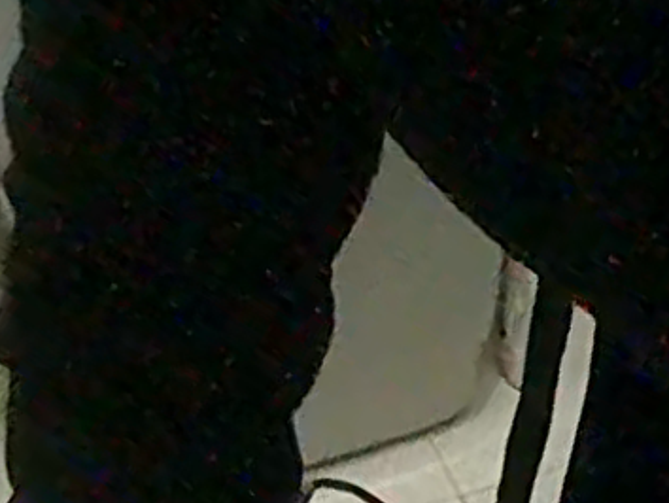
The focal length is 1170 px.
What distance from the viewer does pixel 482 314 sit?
4.406ft

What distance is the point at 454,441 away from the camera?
1.310 meters

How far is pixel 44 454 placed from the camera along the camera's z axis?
372mm

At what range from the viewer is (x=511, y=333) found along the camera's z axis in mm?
1354

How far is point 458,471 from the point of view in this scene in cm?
130.9

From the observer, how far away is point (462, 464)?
4.300 ft

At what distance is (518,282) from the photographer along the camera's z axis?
1.355 meters

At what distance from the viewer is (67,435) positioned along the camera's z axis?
37.4 centimetres

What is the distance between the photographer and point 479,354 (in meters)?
1.342
